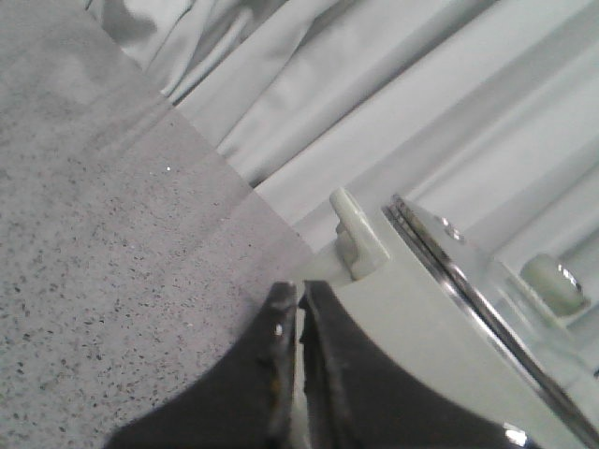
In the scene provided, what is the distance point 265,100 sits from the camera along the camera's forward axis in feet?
2.12

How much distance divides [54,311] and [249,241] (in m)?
0.29

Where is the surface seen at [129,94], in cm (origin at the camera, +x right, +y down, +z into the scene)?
(-19.4, -12.6, 52.7)

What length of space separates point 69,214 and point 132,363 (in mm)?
103

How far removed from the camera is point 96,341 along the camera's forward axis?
0.738 feet

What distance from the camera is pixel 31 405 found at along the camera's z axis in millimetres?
176

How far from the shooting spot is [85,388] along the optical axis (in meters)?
0.20

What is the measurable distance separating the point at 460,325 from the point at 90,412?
0.17m

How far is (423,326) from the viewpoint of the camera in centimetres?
23.6

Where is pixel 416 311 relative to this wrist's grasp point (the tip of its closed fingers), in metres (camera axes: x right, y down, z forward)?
(0.061, 0.022, 0.124)

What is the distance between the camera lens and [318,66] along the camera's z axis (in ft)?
2.07

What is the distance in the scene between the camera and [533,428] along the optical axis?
21.1 cm

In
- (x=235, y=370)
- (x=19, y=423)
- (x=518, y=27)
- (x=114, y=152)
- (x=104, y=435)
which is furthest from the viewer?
(x=518, y=27)

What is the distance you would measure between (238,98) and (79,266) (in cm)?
42.2

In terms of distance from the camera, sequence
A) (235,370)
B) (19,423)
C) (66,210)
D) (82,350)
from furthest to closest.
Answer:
(66,210) → (82,350) → (19,423) → (235,370)

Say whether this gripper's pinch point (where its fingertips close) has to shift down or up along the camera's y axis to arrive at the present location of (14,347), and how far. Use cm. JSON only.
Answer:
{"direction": "down", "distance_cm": 2.4}

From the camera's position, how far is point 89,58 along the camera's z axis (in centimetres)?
50.5

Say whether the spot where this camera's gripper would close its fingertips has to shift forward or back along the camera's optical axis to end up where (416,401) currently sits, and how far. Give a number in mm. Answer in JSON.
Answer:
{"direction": "back", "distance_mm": 54}

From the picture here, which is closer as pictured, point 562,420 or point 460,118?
point 562,420

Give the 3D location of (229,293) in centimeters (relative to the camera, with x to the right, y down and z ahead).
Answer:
(-5.8, 7.2, 37.7)

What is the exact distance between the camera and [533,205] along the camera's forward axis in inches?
26.39

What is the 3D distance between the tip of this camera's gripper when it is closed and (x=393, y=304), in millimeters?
143

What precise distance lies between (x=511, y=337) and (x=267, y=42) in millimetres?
483

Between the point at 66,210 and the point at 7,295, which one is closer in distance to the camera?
the point at 7,295

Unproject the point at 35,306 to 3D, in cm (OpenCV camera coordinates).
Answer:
(-12.0, 4.6, 21.1)

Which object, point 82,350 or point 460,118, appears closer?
point 82,350

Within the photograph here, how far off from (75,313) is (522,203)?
2.005ft
